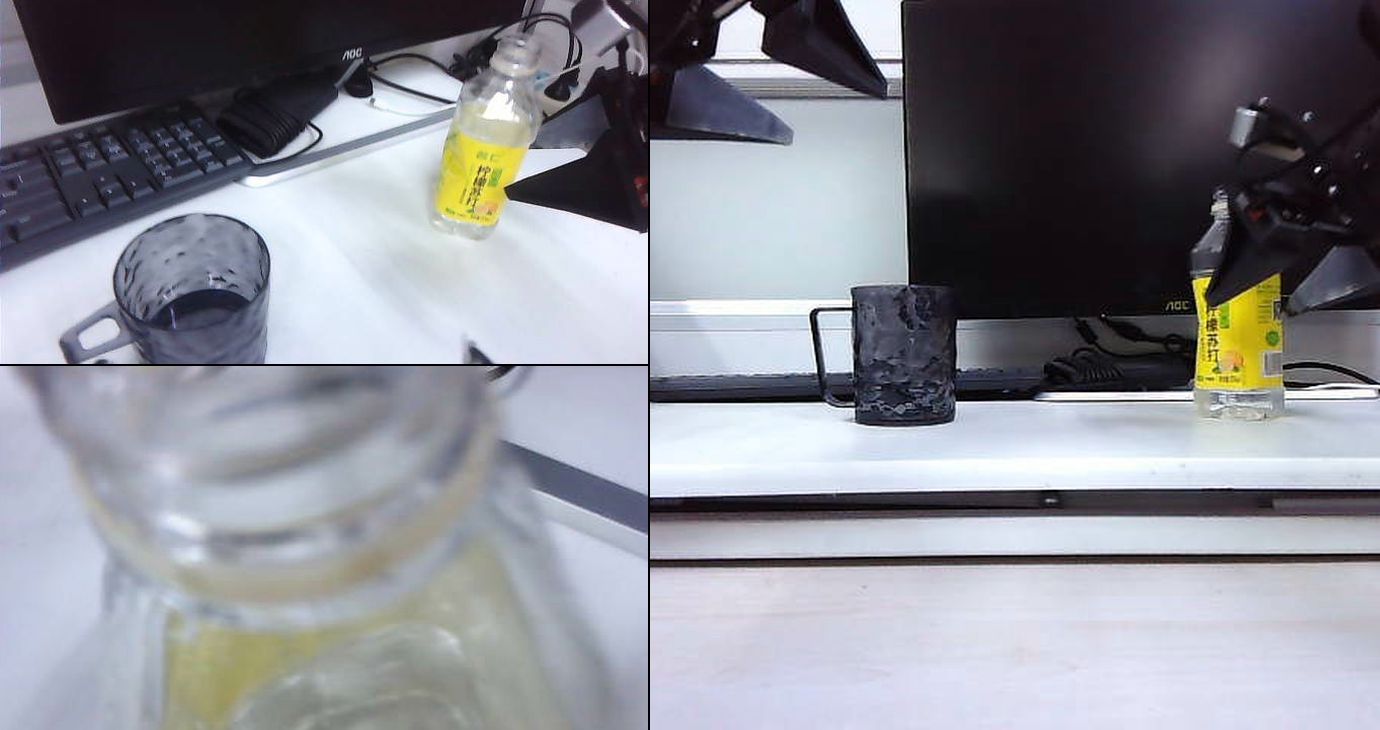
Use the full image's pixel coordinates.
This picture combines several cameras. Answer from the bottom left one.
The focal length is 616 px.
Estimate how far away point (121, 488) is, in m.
0.242
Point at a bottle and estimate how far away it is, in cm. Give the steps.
Position in the image: (317, 640)
Edge pixels: (101, 626), (544, 526)
Apparent size = sqrt((544 - 101)**2 + (626 - 526)**2) = 454 px
True size ~ 16.4 cm
Distance = focal length * true size / apparent size = 616 * 16.4 / 454 = 22.3 cm
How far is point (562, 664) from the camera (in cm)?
20.1
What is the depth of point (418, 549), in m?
0.222
